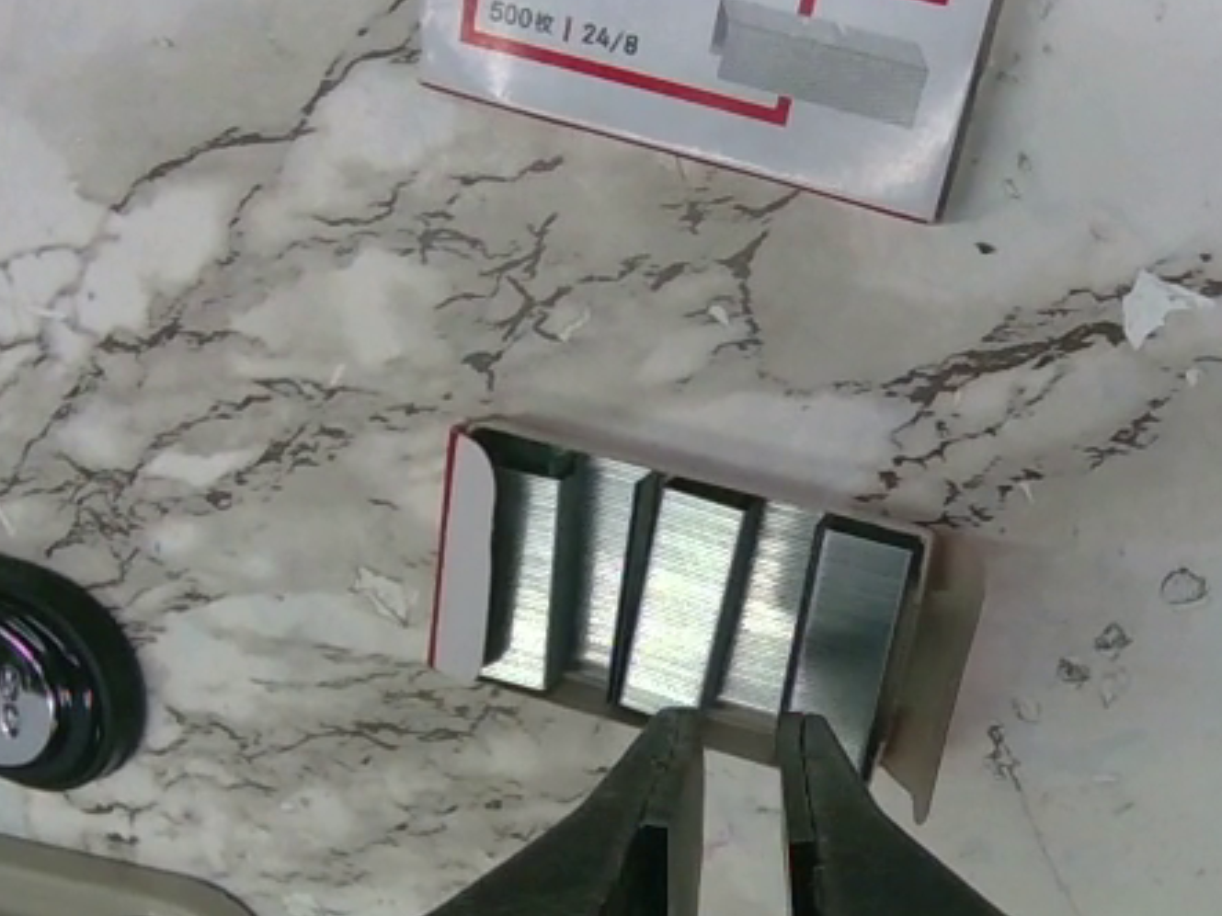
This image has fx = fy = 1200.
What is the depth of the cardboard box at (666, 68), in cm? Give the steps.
Physical size ~ 6.9 cm
Edges: (423, 68), (977, 68)
Size in pixels = 977 - 423 = 554 px
Depth = focal length * physical size / size in pixels = 1200 * 6.9 / 554 = 14.9 cm
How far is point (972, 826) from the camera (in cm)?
18.0
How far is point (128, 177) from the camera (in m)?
0.177
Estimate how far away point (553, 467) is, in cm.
16.7
